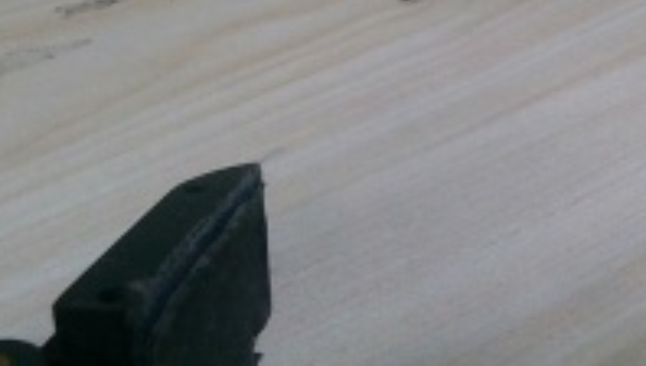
How far is it from point <448, 331> over to point <168, 364> (millimetres)? 80 mm
Tell me whether point <448, 331> is closer to the camera than point <406, 63>. Yes
Which has more distance from the camera: point <592, 161> or point <168, 364>? Point <592, 161>
How far is point <161, 83> from where the picture was taken (millimetres)? 176 mm
How far off is point <161, 83> from point <442, 17> (millimetres)? 72 mm
